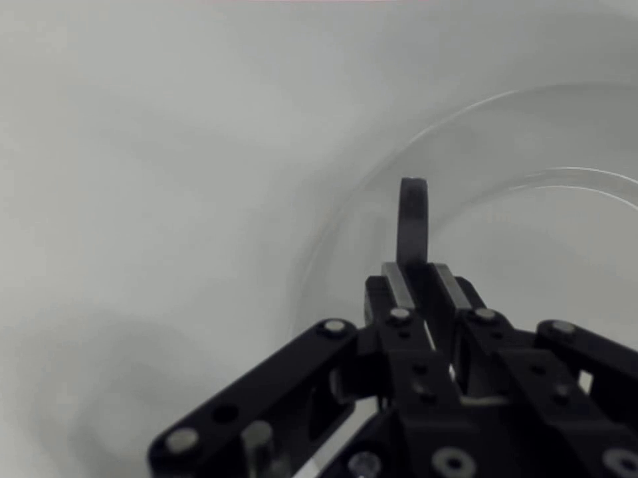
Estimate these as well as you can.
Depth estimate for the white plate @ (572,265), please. Around 22.5 cm.
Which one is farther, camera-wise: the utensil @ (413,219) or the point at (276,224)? The point at (276,224).
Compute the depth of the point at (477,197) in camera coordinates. Around 21.3 cm.
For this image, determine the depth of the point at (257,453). Around 8.4 cm.
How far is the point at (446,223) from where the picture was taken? Around 21.7 cm.
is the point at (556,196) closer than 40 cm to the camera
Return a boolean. True
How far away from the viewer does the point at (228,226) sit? Around 22.2 cm.
